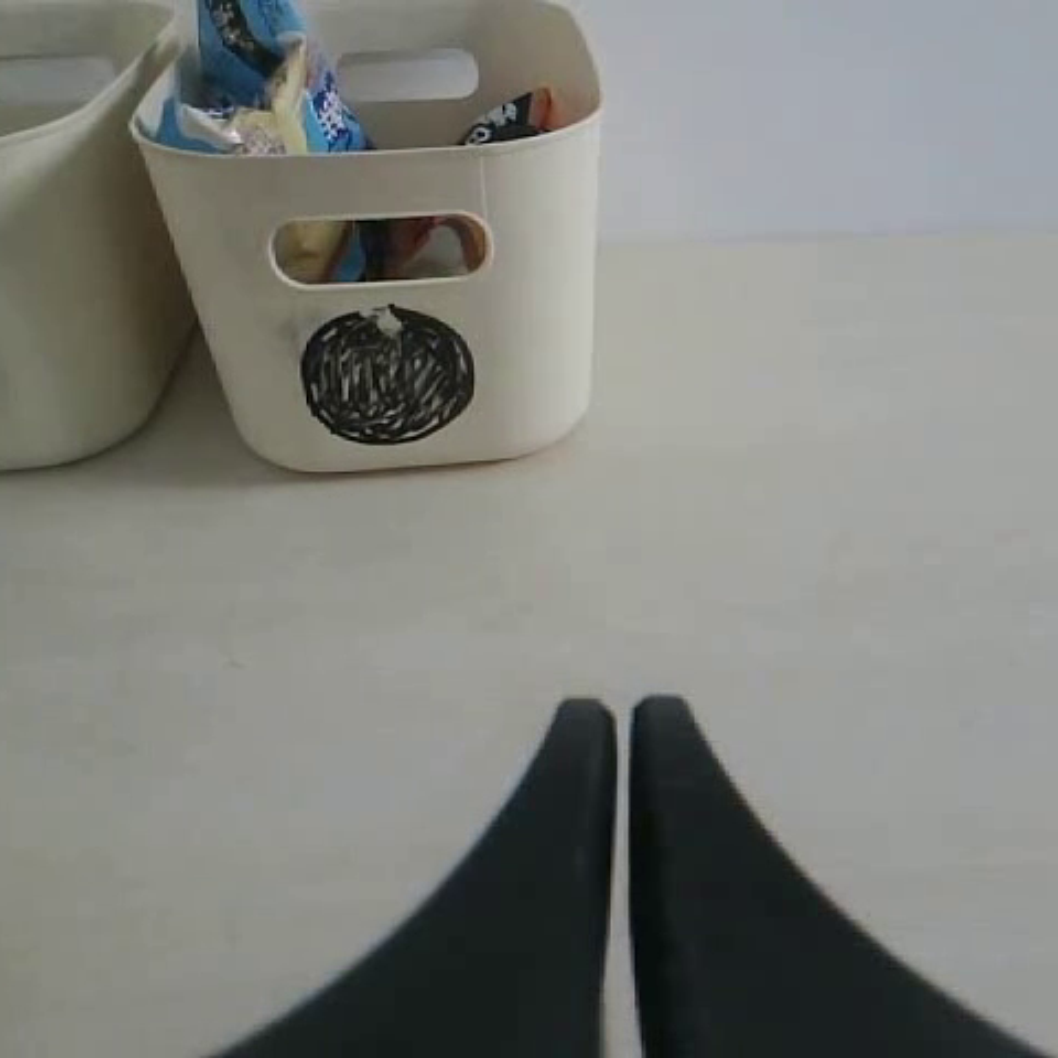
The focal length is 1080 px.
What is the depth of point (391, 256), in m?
0.51
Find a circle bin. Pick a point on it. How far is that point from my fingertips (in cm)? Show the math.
Where the fingertips would meet: at (632, 770), depth ~ 12.0 cm
Circle bin: at (428, 373), depth ~ 43.5 cm
Forward = object depth - fingertip depth = 43.5 - 12.0 = 31.5 cm
Right of the fingertips ~ -8.3 cm
Down from the fingertips ~ -7.5 cm
Total distance = sqrt(forward**2 + right**2 + down**2) = sqrt(31.5**2 + (-8.3)**2 + (-7.5)**2) = 33.4 cm
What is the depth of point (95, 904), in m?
0.30
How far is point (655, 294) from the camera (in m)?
0.62
